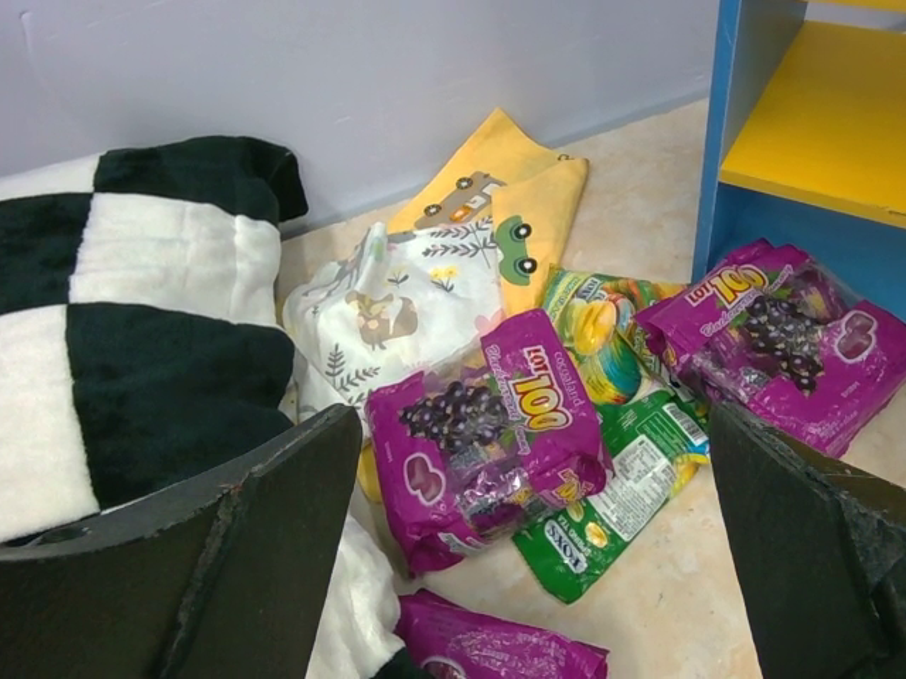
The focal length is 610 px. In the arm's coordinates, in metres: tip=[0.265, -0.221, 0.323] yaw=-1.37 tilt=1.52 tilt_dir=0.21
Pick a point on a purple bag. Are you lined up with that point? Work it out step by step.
Purple bag: at (491, 459)
Where the gripper would land if lowered vertically: (593, 639)
Error right in the image ≈ -0.060 m
Error up in the image ≈ 0.106 m
Image right, in the arm's axes = (cos(yaw), sin(yaw)) = (cos(-1.37), sin(-1.37)) = (0.199, -0.980)
Image up, in the arm's axes = (-sin(yaw), cos(yaw)) = (0.980, 0.199)
Move = error right × image right + error up × image up = -0.060 × (0.199, -0.980) + 0.106 × (0.980, 0.199) = (0.092, 0.080) m
New position = tip + move = (0.265, -0.221) + (0.092, 0.080) = (0.357, -0.141) m
Distance to move = √(0.092² + 0.080²) = 0.122 m
Lined up (within 0.02 m)? 0.122 ≥ 0.02, so no
